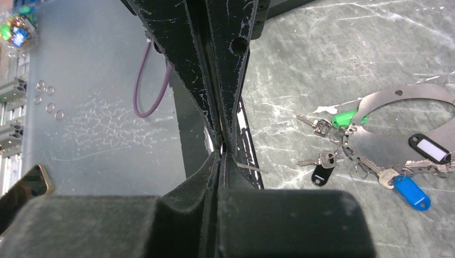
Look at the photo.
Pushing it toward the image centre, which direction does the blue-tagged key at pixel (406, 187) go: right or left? left
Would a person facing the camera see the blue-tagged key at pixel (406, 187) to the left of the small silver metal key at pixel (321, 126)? yes
